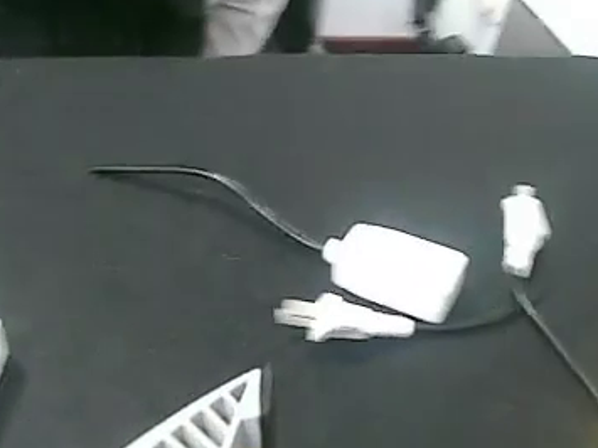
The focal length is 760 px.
depth of the white plug at (x=528, y=228)	35.1cm
the white plug at (x=528, y=228) grasp width	2.1cm
